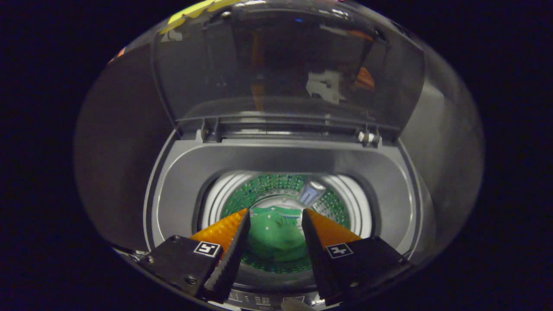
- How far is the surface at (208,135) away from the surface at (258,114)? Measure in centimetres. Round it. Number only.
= 8
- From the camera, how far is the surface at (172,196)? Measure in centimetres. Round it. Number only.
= 13
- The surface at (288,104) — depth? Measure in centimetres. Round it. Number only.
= 17
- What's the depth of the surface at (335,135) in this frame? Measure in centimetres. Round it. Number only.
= 19
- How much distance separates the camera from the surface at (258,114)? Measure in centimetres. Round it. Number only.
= 18
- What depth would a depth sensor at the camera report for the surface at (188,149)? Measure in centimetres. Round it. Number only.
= 16
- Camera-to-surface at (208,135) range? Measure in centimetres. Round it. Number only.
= 18
